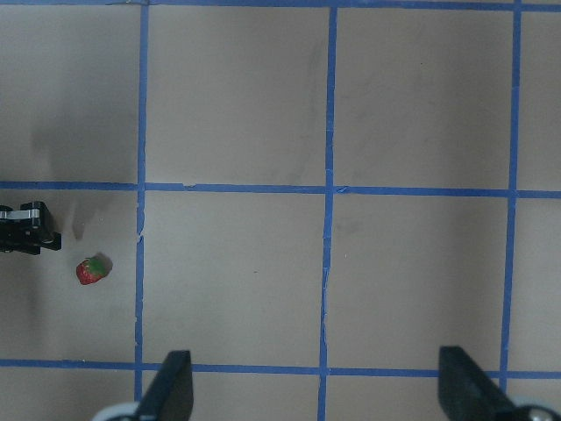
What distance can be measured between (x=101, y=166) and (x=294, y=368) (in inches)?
14.48

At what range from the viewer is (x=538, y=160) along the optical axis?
1.722 ft

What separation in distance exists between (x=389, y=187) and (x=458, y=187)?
9.0 centimetres

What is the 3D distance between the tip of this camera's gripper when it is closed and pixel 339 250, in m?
0.376

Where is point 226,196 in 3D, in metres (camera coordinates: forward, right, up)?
(0.530, -0.072, 0.021)

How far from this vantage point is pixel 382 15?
0.521 metres

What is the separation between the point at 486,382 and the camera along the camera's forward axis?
0.386ft

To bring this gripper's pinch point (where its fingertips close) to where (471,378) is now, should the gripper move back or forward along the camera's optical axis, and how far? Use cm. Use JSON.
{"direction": "back", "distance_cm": 3.9}

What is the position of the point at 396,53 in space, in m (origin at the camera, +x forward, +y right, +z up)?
(0.522, 0.148, 0.204)

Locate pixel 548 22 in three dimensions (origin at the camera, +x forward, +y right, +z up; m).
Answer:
(0.518, 0.343, 0.244)

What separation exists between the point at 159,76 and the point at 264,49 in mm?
140

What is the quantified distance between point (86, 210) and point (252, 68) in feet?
0.938

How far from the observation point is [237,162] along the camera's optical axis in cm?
52.9

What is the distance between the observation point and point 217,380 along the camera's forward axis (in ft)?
1.760

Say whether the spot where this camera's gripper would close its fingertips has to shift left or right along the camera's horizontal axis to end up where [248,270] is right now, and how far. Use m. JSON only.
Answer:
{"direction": "left", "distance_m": 0.055}

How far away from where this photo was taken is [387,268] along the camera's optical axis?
0.531 m

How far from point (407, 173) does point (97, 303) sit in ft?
1.445

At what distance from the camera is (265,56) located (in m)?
0.524

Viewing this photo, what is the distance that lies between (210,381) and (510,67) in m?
0.566

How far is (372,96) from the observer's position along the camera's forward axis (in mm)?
525

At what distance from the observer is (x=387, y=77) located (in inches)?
20.62

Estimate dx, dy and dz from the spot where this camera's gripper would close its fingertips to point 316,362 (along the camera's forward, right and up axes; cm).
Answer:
(37.4, 3.3, -14.0)
